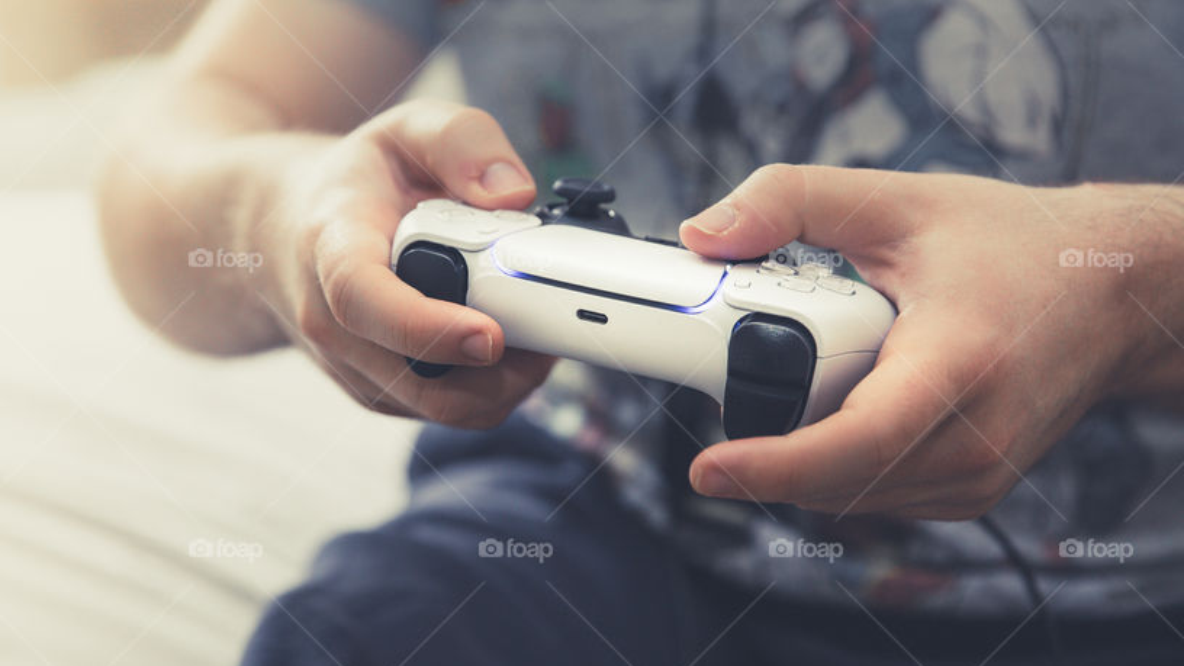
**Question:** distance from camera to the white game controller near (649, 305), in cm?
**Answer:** Looks like 35.5 cm.

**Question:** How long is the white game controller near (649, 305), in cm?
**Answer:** I'd put the white game controller near (649, 305) at 15.0 cm.

